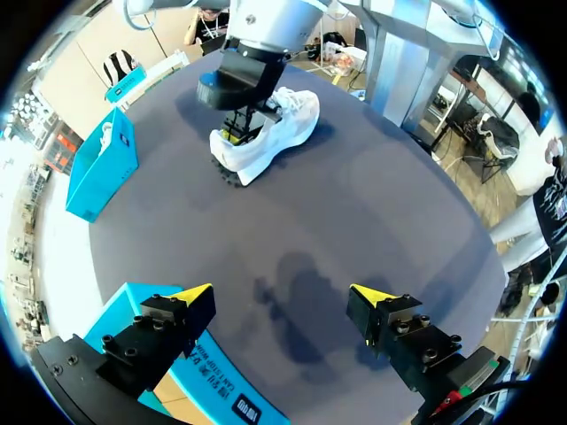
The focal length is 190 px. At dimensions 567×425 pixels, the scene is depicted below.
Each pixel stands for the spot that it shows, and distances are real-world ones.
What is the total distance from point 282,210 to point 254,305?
18.0 centimetres

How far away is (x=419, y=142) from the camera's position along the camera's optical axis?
876mm

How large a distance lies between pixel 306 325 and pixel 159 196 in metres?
0.439

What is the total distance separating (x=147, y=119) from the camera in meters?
0.547

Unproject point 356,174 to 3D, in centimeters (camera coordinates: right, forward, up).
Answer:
(15.2, 35.5, 8.6)

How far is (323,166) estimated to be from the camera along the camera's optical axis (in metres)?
0.369

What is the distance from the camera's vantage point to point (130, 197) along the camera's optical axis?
41.4 centimetres

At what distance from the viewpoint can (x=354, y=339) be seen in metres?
0.255

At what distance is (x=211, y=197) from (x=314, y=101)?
0.316m

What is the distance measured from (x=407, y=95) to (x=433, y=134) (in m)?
1.153

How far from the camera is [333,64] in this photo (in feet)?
5.446

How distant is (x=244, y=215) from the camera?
0.352m

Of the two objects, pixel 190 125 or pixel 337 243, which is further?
pixel 190 125

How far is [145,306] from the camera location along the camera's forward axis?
0.061 metres

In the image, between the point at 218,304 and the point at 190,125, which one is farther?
the point at 190,125

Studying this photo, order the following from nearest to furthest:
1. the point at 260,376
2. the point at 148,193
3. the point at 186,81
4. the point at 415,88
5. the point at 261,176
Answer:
the point at 260,376 < the point at 261,176 < the point at 148,193 < the point at 415,88 < the point at 186,81

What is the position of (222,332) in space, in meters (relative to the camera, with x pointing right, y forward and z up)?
(-0.107, 0.282, -0.210)

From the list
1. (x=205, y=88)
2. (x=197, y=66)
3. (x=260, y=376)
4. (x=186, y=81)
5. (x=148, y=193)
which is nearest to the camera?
(x=205, y=88)

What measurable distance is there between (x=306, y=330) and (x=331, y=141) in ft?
1.271

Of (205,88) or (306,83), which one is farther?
(306,83)

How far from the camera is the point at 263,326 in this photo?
0.281m

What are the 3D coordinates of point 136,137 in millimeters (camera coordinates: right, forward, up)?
(-559, 513, 305)

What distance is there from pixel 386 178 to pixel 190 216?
1.385ft
